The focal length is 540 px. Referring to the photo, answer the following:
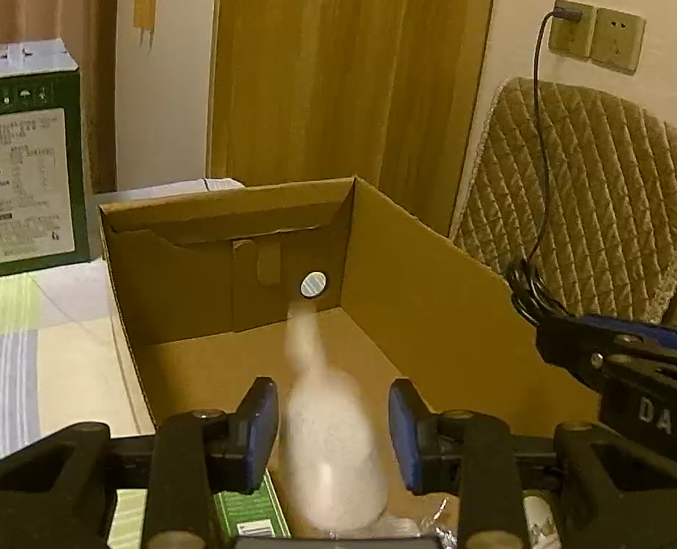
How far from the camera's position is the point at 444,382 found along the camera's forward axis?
37.6 centimetres

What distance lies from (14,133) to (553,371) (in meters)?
0.463

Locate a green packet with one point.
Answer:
(249, 510)

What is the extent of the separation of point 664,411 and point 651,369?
1.3 centimetres

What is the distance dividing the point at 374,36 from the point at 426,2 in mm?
113

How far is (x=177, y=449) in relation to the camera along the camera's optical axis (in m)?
0.087

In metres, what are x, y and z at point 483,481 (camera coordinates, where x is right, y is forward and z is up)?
(0.022, 0.077, -0.032)

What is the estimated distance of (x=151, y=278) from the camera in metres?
0.382

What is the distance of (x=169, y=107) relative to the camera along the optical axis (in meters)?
0.843

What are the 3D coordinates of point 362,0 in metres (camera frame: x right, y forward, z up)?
(0.035, 0.709, 0.395)

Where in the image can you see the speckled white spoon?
[333, 449]

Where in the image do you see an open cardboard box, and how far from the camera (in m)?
(434, 266), 0.362 m

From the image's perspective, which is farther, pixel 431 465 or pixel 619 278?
pixel 619 278

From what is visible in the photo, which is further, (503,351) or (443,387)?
(443,387)

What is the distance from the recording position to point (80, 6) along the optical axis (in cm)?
111.1

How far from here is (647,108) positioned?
0.647 meters

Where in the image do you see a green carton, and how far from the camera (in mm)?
(23,157), 423 mm

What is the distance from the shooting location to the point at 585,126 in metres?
0.693

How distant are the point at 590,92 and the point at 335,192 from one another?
484mm

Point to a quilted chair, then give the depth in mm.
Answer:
(597, 203), 689 mm

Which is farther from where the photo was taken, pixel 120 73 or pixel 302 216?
pixel 120 73

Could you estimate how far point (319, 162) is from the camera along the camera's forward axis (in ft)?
2.659
